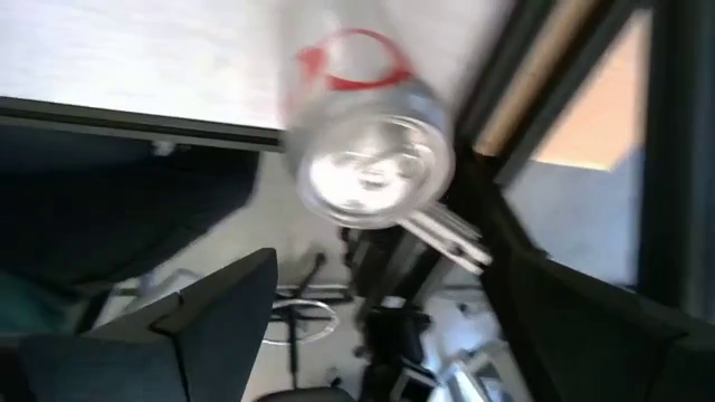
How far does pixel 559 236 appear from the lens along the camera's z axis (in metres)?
1.681

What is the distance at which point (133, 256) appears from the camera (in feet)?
1.872

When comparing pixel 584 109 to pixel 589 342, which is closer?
pixel 589 342

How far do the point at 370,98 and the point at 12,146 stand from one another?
1.734 feet

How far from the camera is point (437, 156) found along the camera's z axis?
13.5 centimetres

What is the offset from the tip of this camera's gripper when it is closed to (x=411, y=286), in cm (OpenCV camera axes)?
(4.1, 6.4, 25.2)

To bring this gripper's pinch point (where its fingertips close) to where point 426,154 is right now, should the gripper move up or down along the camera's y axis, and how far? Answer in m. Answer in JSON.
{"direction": "up", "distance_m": 0.036}

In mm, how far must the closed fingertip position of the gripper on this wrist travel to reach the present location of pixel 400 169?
41

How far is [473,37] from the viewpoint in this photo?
21.7 centimetres

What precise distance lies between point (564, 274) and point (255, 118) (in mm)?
186

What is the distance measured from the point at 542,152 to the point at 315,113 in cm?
26.9

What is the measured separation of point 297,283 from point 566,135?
1416 mm

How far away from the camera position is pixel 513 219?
213 mm

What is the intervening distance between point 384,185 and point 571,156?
0.273m

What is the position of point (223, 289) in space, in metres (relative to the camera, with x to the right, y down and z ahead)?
(-0.028, 0.018, 0.075)

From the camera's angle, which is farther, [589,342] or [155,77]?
[155,77]

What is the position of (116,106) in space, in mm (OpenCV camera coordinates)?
(-136, -54, 201)

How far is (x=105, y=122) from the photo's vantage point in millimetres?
221

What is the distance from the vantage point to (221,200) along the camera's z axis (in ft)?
1.906

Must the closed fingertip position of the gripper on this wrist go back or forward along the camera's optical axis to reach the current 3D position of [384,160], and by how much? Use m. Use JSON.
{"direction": "forward", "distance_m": 0.022}

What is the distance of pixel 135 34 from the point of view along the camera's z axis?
0.569ft

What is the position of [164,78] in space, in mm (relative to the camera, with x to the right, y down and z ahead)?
(-104, -66, 192)

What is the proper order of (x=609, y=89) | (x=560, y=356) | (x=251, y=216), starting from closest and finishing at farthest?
(x=560, y=356), (x=609, y=89), (x=251, y=216)

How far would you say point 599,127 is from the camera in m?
0.315

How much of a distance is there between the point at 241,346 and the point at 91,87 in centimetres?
18.5

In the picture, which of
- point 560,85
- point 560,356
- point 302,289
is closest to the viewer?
point 560,356

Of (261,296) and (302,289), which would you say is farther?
(302,289)
